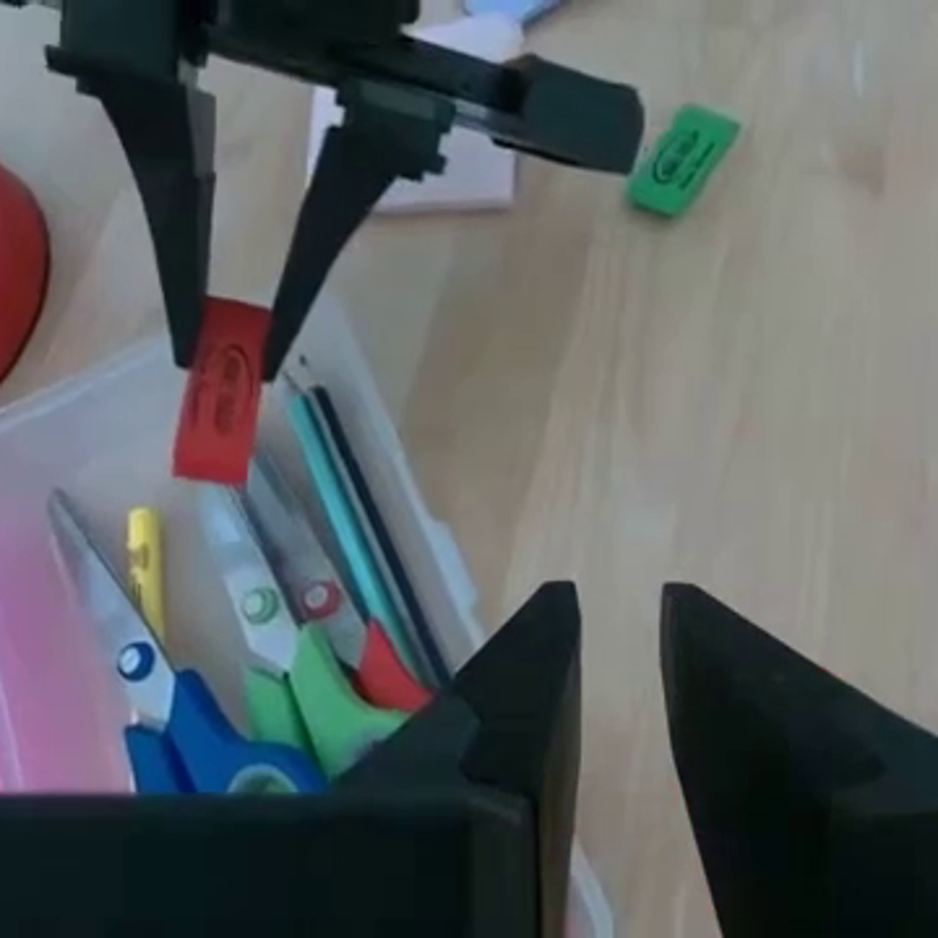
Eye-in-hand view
Question: In the camera image, is it false that the blue scissors near column 194, row 756 isn't on the green eraser near column 691, row 147's left?
Options: no | yes
Answer: yes

Question: If the blue scissors near column 194, row 756 were turned to face away from the green eraser near column 691, row 147, which way would it face in the image, right or left?
Options: left | right
Answer: left

Question: If this photo were printed and then turned round through a half circle, which side would the orange eraser near column 222, row 379 be on, left or right?
Options: right | left
Answer: right

Question: Turned upside down by a half turn, would the image show the orange eraser near column 222, row 379 in its right half?
Options: yes | no
Answer: yes

